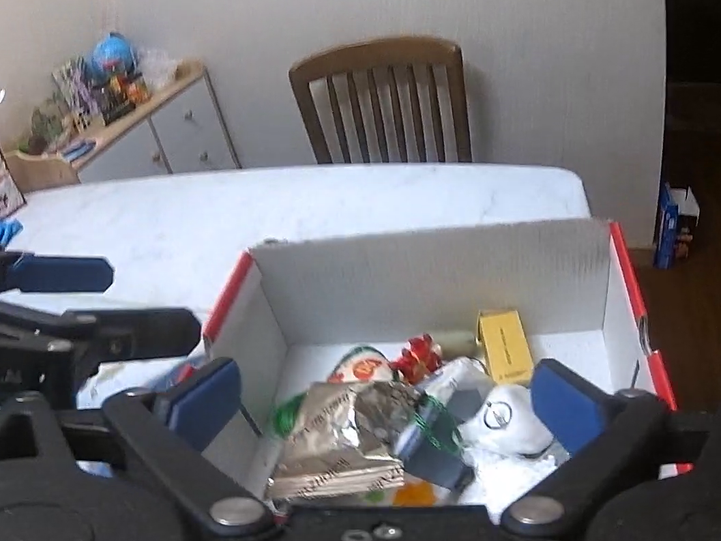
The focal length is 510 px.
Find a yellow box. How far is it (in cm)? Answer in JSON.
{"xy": [500, 330], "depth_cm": 37.4}
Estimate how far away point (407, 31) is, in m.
1.229
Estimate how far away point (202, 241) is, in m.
0.636
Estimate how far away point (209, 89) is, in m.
1.441
